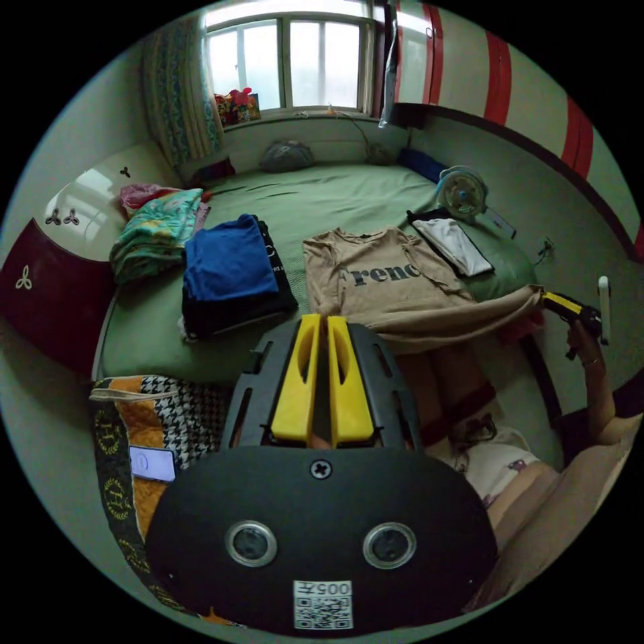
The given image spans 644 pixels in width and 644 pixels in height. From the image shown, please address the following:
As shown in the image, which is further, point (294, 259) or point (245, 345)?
point (294, 259)

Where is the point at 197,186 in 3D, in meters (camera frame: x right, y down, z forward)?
(-0.953, -1.038, 0.977)

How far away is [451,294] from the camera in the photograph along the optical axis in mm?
506

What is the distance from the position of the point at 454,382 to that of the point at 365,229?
0.603 m

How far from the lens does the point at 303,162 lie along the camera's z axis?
1.109 metres

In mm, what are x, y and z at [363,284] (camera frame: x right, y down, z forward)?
(110, -117, 520)

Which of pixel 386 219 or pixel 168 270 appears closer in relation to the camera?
pixel 168 270

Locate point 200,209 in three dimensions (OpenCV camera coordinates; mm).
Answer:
(-644, -602, 738)

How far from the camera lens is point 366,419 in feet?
0.218

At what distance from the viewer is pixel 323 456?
0.162 ft

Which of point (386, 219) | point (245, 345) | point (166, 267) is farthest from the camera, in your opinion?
point (386, 219)

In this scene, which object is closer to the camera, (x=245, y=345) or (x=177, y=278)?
(x=245, y=345)

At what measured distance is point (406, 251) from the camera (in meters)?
0.593

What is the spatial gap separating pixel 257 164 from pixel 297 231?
112.6 cm

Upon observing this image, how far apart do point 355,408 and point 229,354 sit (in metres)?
0.452

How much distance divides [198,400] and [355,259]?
0.626m

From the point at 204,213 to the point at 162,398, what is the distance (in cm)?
88.1

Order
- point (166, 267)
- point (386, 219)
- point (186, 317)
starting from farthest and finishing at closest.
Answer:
point (386, 219) > point (166, 267) > point (186, 317)

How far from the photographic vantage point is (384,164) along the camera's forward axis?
4.041ft

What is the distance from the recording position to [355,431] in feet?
0.206

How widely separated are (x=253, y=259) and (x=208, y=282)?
0.136 metres

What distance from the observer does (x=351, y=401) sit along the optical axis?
2.85 inches

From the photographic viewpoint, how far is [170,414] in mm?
335
